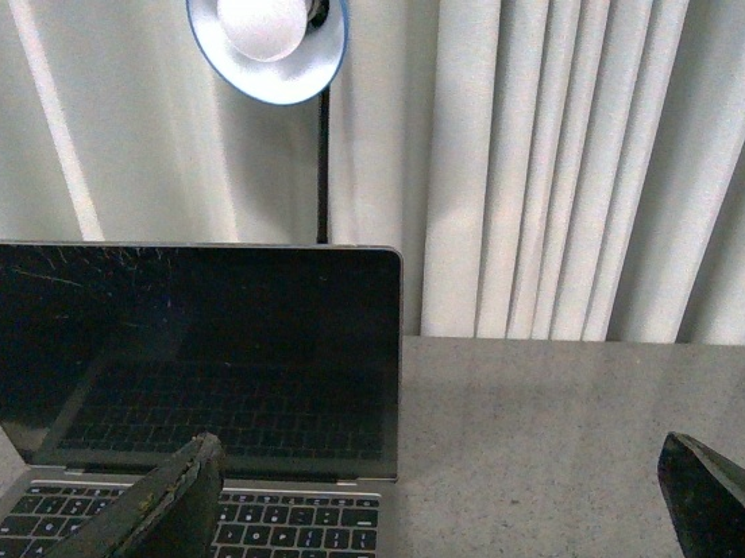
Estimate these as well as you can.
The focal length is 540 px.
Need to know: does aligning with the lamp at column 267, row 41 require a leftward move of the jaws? yes
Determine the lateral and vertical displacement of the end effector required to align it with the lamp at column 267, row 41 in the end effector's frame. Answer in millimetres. Shift 89mm to the left and 59mm up.
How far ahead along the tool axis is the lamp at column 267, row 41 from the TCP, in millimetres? About 330mm, forward only.
